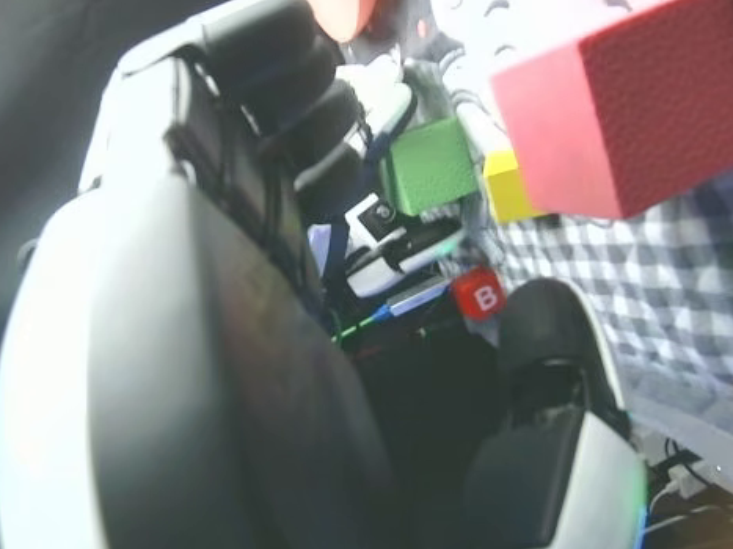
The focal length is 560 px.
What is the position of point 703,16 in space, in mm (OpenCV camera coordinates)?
(72, -56, 120)

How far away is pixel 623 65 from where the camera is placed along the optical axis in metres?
0.116

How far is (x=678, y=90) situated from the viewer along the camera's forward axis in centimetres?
12.1

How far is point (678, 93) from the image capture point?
0.396ft

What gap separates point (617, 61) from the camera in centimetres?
11.5

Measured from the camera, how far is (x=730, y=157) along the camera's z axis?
0.128 meters

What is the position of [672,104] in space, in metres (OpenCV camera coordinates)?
(0.067, -0.037, 0.121)

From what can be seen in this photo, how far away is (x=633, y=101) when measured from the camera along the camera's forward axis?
118mm

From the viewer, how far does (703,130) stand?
124 millimetres

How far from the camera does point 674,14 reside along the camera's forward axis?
11.8 cm

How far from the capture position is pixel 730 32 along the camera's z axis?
0.401 feet

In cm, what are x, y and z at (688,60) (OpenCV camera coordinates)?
(7.0, -4.6, 12.0)
